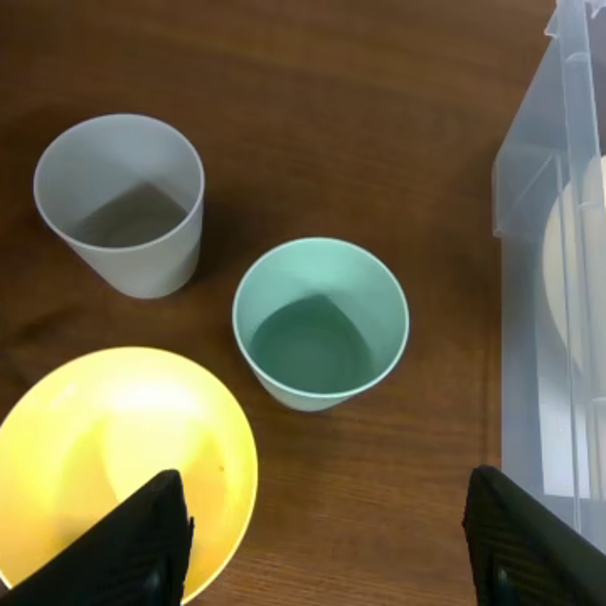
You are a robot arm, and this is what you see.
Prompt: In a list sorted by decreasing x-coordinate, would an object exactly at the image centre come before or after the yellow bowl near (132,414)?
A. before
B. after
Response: A

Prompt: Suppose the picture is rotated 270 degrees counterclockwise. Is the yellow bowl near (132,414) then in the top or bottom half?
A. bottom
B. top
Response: B

